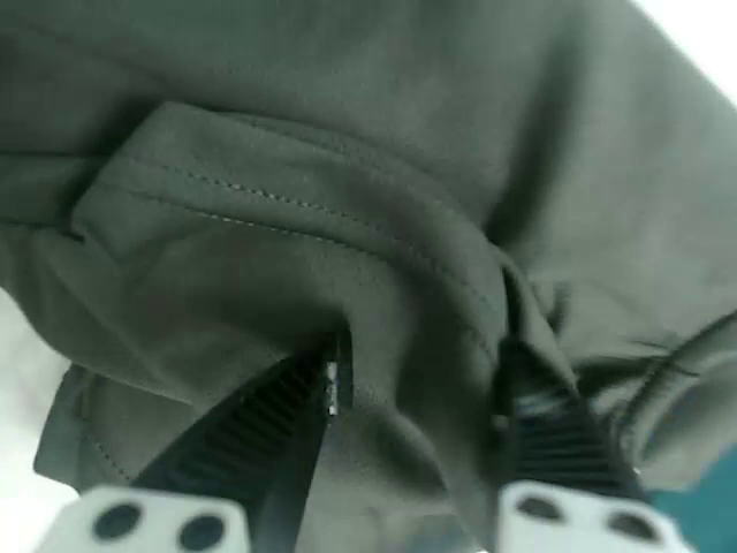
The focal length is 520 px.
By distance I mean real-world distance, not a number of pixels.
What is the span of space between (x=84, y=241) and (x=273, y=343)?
0.052 meters

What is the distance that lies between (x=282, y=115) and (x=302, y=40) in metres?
0.017

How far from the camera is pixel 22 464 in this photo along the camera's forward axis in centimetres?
15.7

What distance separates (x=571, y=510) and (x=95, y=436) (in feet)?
0.398

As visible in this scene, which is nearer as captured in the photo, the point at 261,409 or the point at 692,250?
the point at 261,409

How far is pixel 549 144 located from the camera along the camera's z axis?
4.91 inches

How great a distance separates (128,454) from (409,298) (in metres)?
0.086

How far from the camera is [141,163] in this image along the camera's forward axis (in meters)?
0.122

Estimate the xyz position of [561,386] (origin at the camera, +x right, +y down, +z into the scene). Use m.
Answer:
(0.041, 0.024, 0.107)

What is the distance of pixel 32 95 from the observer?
125 millimetres

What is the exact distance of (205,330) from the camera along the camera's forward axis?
0.132m

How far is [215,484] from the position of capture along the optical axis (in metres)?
0.083

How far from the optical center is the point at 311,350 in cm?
12.3

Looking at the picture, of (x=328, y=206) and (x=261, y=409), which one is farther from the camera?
(x=328, y=206)

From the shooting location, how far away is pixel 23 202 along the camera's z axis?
0.128 meters

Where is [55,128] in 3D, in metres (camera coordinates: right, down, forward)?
(-0.074, -0.034, 0.127)

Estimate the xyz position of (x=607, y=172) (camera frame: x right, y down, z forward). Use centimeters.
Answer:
(5.9, -2.3, 12.6)

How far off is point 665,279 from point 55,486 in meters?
0.185

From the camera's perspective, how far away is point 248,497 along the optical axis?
3.22 inches

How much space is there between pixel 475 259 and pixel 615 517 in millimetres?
66
